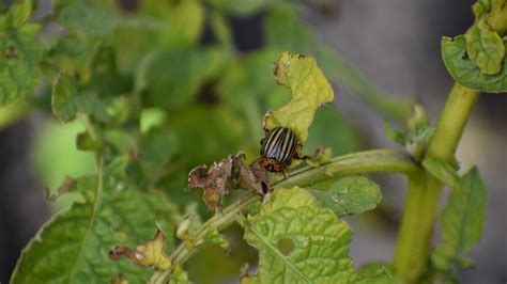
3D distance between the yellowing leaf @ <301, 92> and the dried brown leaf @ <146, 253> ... 5.2 centimetres
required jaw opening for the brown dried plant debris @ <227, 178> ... 1.1 centimetres
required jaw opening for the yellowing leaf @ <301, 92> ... 1.3 centimetres
